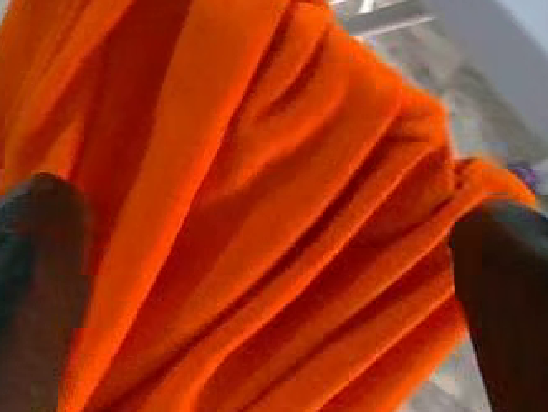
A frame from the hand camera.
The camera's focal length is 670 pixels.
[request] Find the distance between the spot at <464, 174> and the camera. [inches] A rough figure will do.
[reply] The camera is 6 in from the spot at <464, 174>.
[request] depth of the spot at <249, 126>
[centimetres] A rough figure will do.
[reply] Roughly 13 cm.
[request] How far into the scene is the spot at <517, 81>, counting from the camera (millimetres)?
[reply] Close to 451 mm.
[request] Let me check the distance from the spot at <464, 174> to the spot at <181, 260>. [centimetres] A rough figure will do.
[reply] Looks like 6 cm.
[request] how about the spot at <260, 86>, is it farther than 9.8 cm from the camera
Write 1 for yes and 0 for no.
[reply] 1
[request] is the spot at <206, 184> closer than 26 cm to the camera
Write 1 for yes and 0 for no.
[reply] 1
